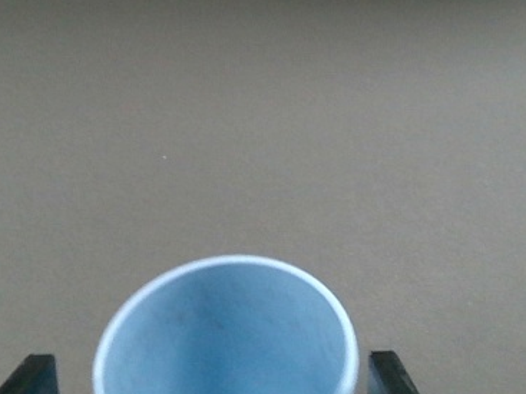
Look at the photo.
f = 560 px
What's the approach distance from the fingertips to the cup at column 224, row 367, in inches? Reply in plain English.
Measured along the approach axis, the fingertips are short of the cup at column 224, row 367 by 1.6 inches.

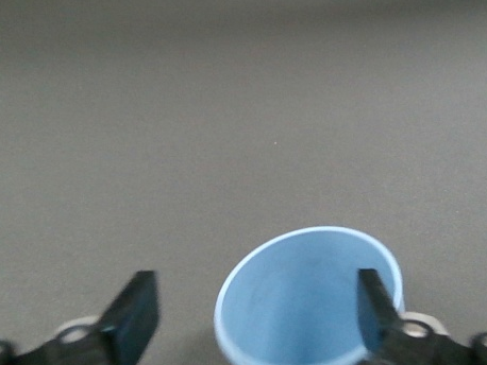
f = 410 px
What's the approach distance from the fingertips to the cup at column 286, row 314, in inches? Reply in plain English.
Measured along the approach axis, the fingertips are short of the cup at column 286, row 314 by 1.6 inches.

